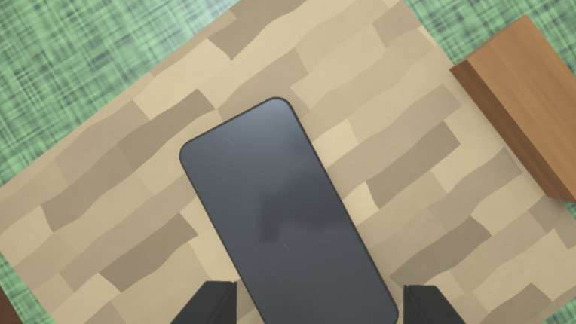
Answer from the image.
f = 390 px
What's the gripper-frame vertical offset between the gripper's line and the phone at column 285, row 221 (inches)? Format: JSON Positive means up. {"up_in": 0.8}
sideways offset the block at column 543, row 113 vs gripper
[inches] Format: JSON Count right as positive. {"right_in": 4.8}
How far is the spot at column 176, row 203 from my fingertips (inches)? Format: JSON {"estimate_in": 5.0}
